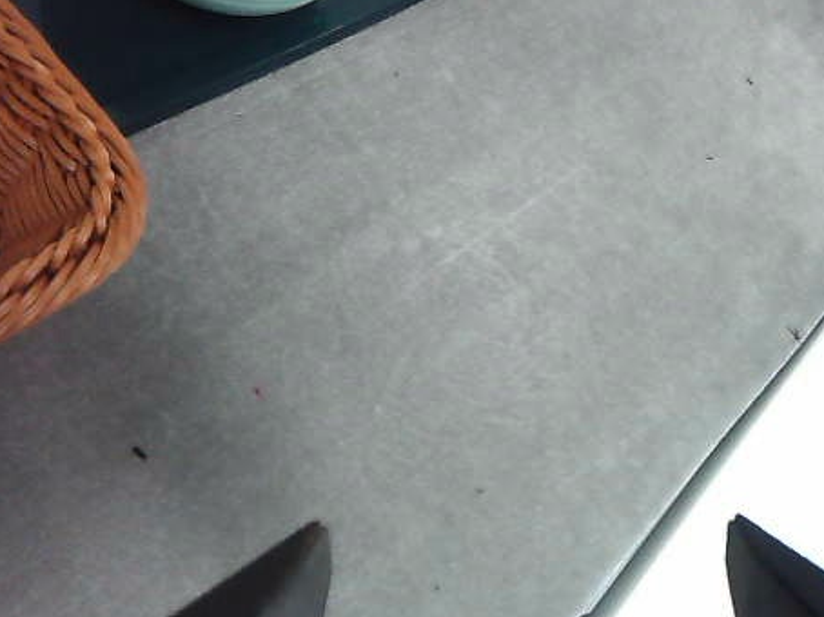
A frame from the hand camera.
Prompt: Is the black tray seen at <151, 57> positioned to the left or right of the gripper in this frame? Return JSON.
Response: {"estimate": "left"}

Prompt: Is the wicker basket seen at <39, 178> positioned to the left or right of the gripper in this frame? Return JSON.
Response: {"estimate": "left"}

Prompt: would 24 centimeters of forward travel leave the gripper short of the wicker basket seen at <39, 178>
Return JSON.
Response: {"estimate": false}

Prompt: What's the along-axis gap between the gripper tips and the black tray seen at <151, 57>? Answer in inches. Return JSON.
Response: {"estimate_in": 9.1}

